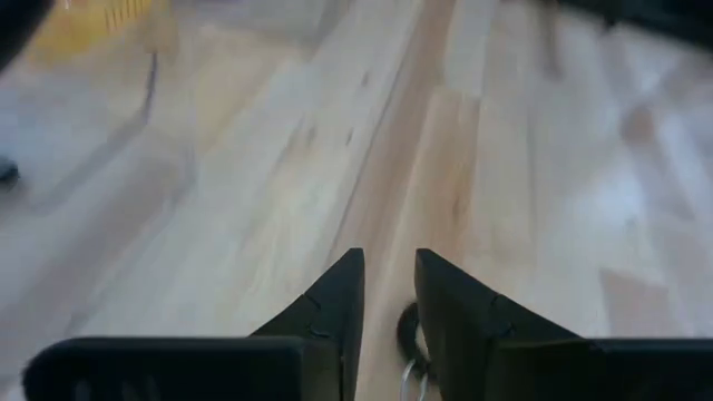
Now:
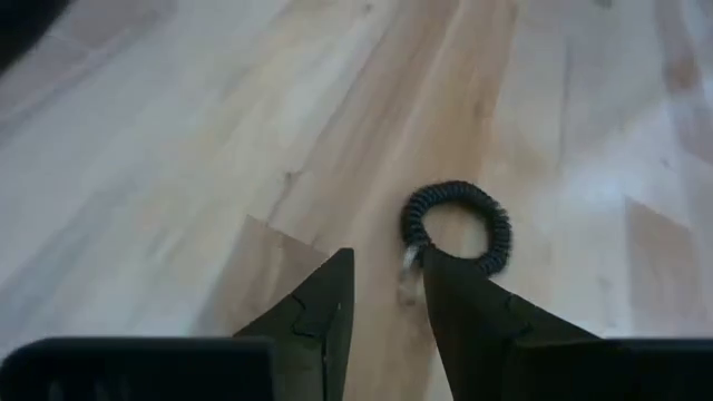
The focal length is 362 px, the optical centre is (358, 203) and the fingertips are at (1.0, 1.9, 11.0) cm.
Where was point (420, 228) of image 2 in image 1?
[414, 345]
